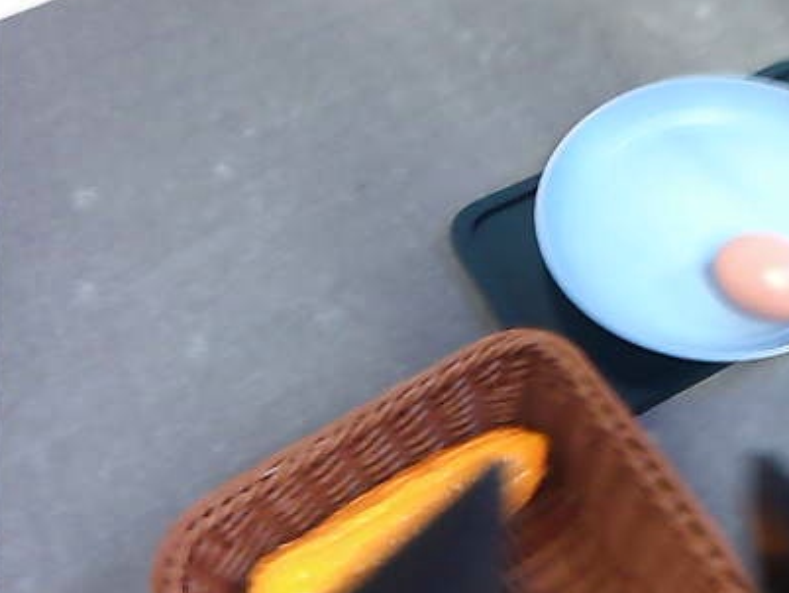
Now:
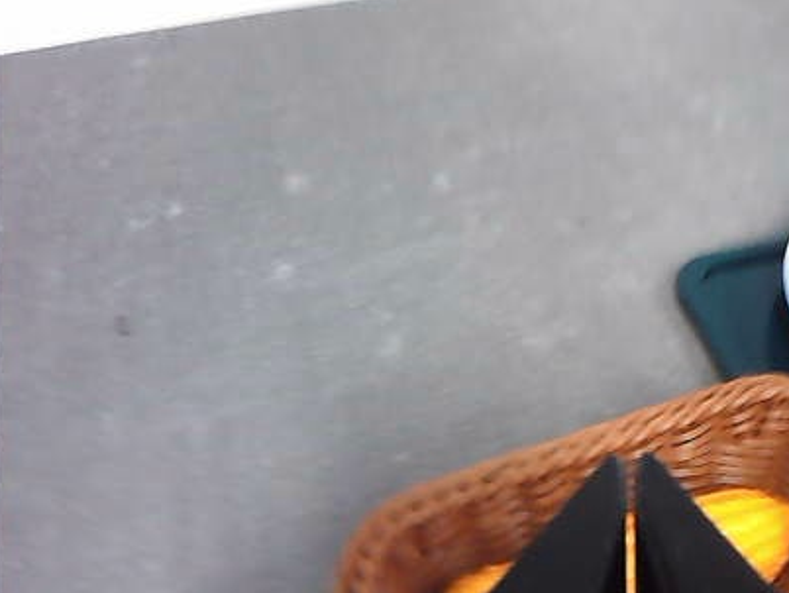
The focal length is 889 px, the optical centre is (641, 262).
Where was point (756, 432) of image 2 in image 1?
[502, 381]
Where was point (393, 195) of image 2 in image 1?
[179, 193]
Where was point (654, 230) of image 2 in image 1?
[430, 184]
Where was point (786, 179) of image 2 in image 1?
[551, 107]
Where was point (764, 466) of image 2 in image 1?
[516, 405]
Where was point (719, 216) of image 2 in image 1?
[490, 158]
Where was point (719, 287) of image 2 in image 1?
[489, 232]
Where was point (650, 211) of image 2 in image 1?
[425, 164]
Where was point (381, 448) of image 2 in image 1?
[201, 443]
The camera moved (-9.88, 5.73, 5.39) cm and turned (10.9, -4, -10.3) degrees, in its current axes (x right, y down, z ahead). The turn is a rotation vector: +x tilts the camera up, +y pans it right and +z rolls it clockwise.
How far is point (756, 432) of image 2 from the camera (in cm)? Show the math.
Same point in image 1: (502, 381)
Lens distortion: small
Corrected for the turn = (502, 381) rotated by (-10.9, 4, 10.3) degrees = (525, 534)
Disparity in x = 525 − 756 = -231 px
Pixels from centre = 525 − 641 = -116 px
Depth = (focal length × move right − pixels from centre × move ahead) / disparity = (889 × (-9.88) − (-116) × 5.39) / (-231) = (-8783.32 − (-625.24)) / (-231) = -8158.08 / (-231) = 35.3 cm
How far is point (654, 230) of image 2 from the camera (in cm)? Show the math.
Same point in image 1: (430, 184)
Lens distortion: small
Corrected for the turn = (430, 184) rotated by (-10.9, 4, 10.3) degrees = (497, 322)
Disparity in x = 497 − 654 = -157 px
Pixels from centre = 497 − 641 = -144 px
Depth = (focal length × move right − pixels from centre × move ahead) / disparity = (889 × (-9.88) − (-144) × 5.39) / (-157) = (-8783.32 − (-776.16)) / (-157) = -8007.16 / (-157) = 51.0 cm
